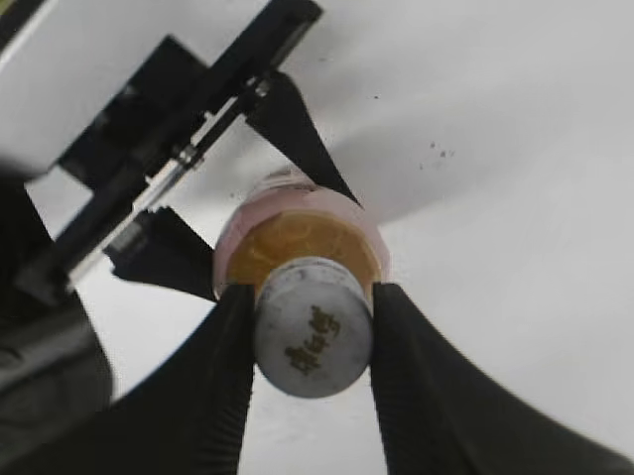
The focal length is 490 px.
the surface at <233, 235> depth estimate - 0.17 meters
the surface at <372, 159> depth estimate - 0.33 meters
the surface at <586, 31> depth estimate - 0.32 meters
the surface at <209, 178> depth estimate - 0.32 meters
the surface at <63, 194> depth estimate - 0.32 meters
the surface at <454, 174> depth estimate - 0.33 meters
